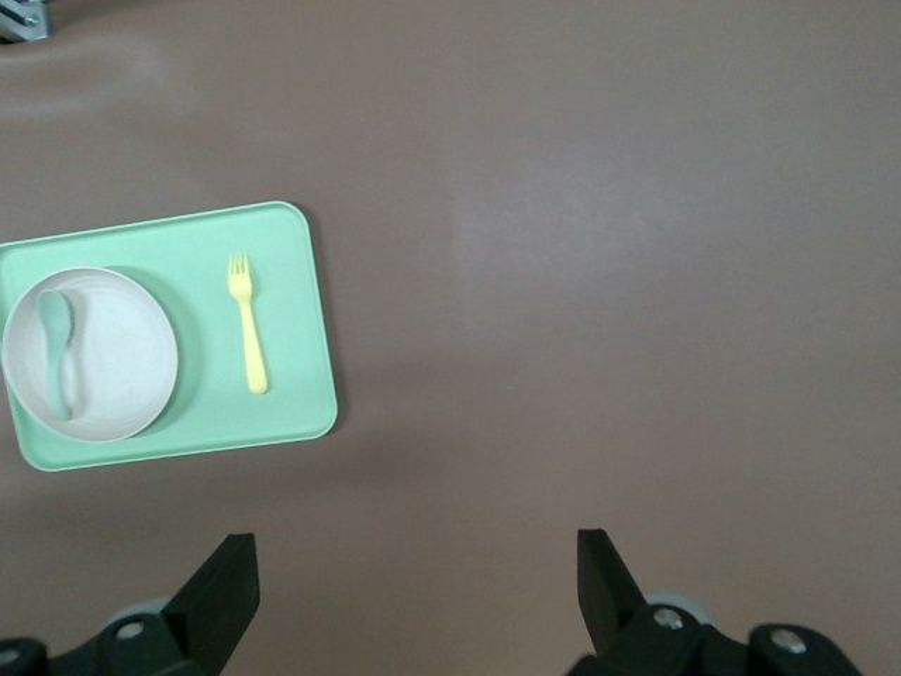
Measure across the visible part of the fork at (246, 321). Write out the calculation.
Real size: about 15.6 cm
Edge pixels: (236, 255), (258, 393)
Size in pixels = sqrt((258 - 236)^2 + (393 - 255)^2) = 140 px
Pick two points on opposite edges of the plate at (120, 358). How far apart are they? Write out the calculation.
Real size: about 19.8 cm
Edge pixels: (89, 268), (89, 441)
Size in pixels = 441 - 268 = 173 px
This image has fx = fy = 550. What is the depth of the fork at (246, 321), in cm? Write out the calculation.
Distance = focal length * real size / size in pixels = 550 * 15.6 / 140 = 61.3 cm
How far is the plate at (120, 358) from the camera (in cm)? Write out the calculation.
Distance = focal length * real size / size in pixels = 550 * 19.8 / 173 = 62.9 cm
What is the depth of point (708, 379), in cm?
59.4
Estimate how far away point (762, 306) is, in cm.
58.2
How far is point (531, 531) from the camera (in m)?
0.622
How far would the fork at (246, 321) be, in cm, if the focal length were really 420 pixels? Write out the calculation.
Distance = focal length * real size / size in pixels = 420 * 15.6 / 140 = 46.8 cm
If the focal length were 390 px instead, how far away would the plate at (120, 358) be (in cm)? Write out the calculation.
Distance = focal length * real size / size in pixels = 390 * 19.8 / 173 = 44.6 cm
